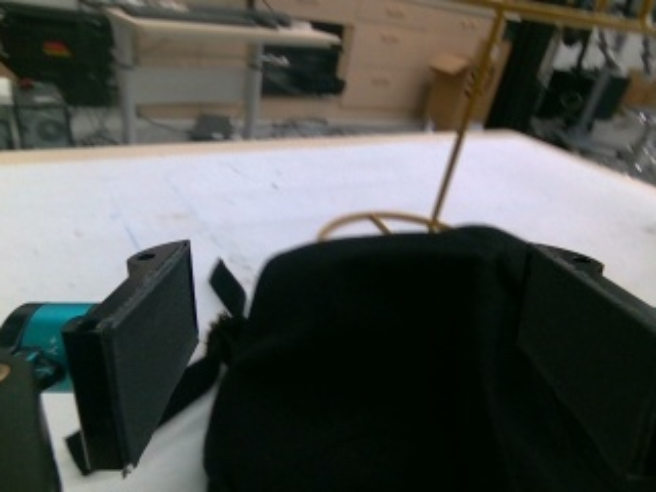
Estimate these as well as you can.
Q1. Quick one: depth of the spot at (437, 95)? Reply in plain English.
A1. Approximately 3227mm.

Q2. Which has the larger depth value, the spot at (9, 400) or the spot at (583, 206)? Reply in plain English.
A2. The spot at (583, 206) is farther.

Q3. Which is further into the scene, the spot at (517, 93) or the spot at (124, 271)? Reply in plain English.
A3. The farther one is the spot at (517, 93).

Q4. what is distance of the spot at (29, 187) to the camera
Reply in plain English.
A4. I'd estimate 350mm.

